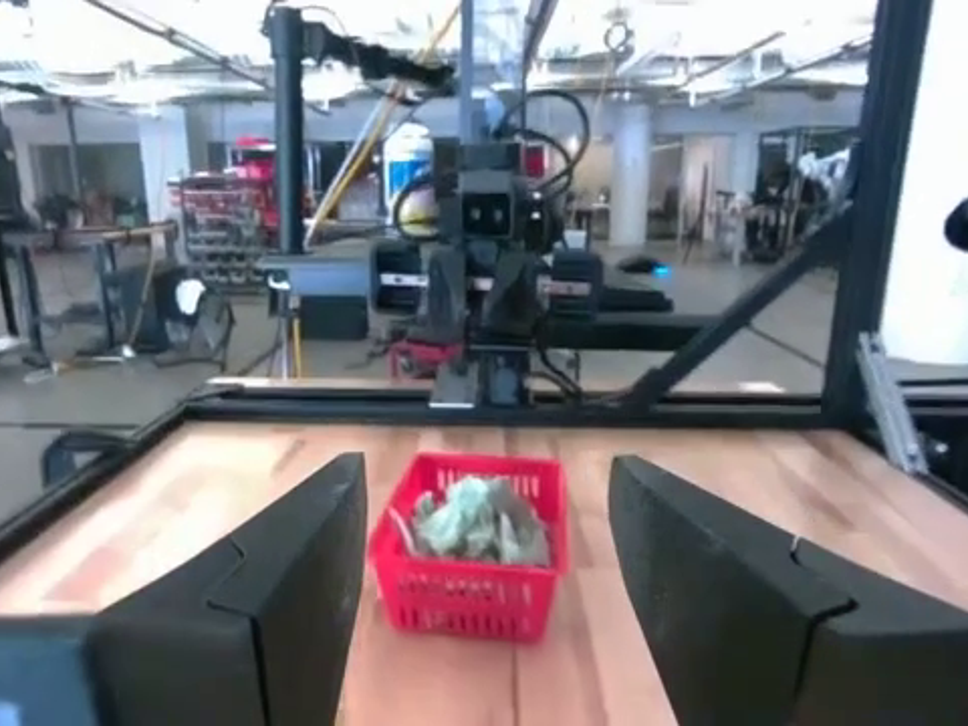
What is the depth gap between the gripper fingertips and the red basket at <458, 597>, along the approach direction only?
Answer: 203mm.
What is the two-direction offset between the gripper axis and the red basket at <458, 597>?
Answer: Right: 5mm, down: 189mm.
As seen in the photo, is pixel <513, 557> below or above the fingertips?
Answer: Below.
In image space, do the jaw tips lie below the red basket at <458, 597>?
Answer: No.
